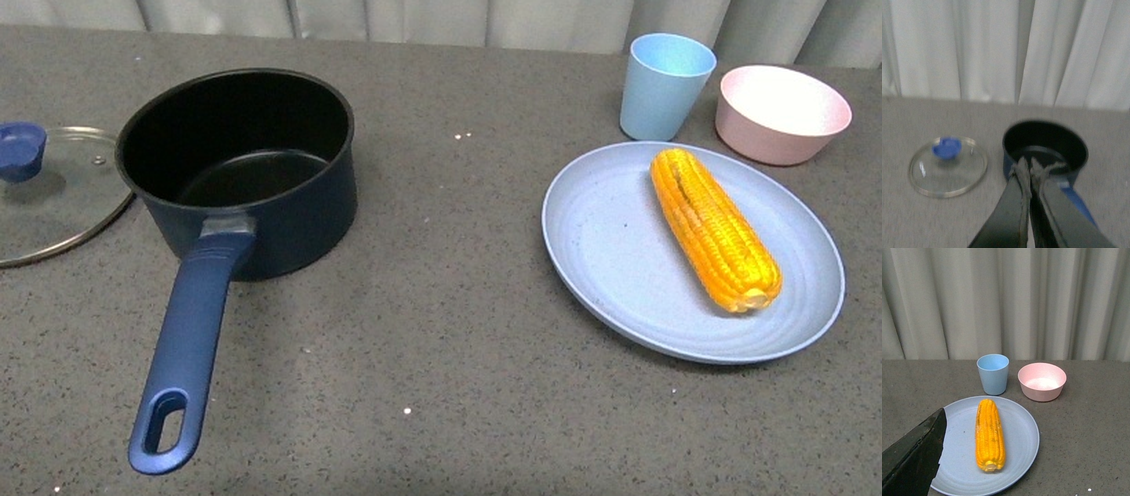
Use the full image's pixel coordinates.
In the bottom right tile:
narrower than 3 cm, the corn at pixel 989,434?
no
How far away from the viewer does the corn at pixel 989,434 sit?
The camera is 388 mm from the corn at pixel 989,434.
